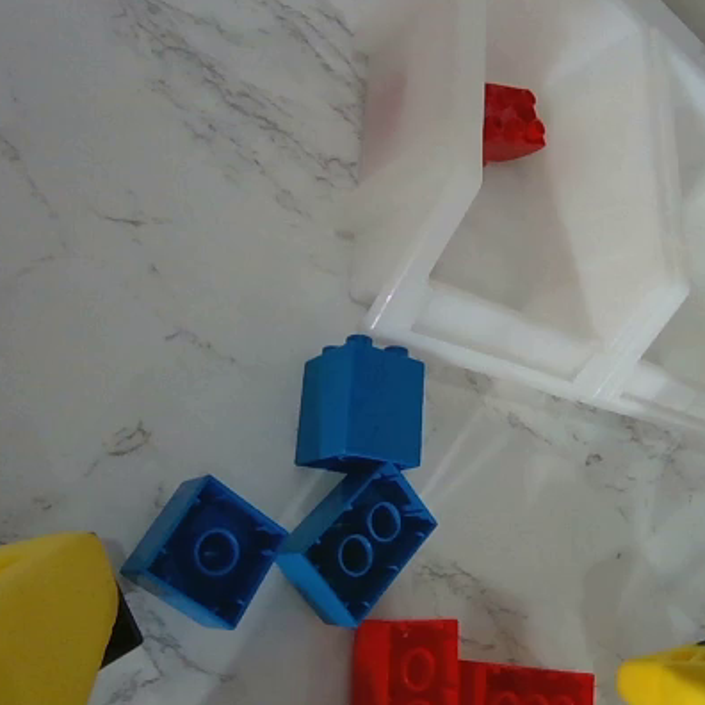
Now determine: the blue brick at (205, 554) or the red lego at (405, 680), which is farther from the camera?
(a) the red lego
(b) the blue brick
a

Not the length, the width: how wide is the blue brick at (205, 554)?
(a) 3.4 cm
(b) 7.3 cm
a

